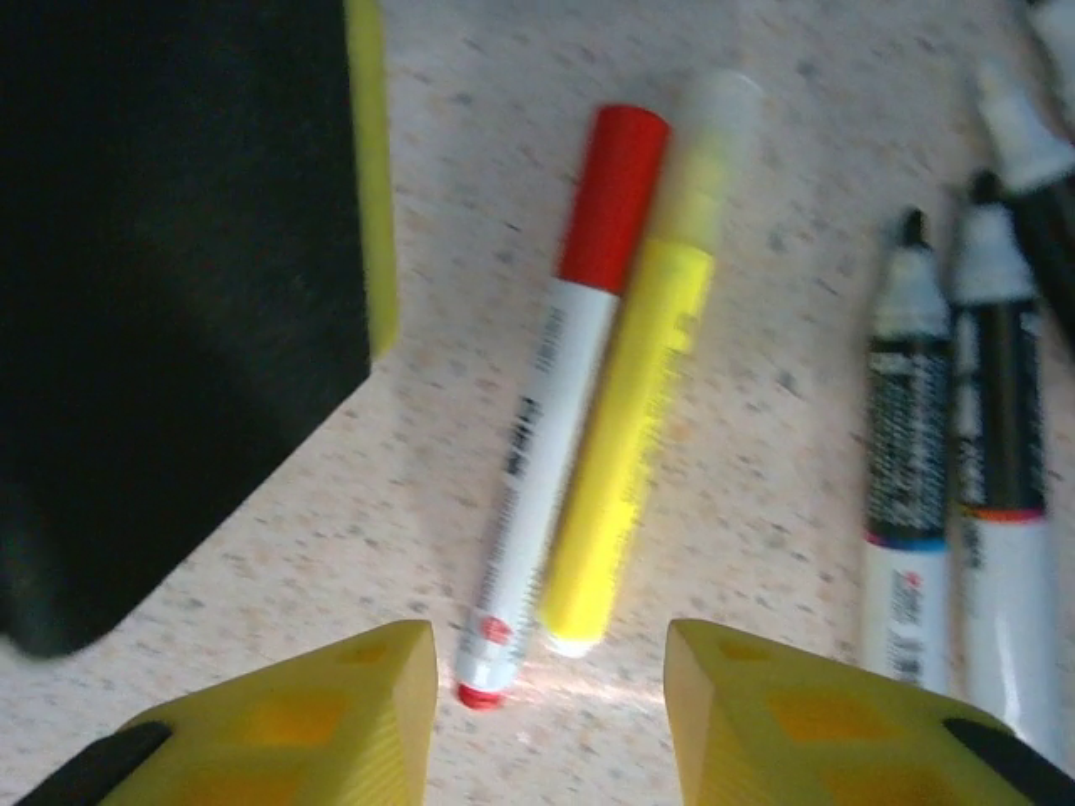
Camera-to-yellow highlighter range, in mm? About 145 mm
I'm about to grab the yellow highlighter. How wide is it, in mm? About 15 mm
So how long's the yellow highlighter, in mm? About 139 mm
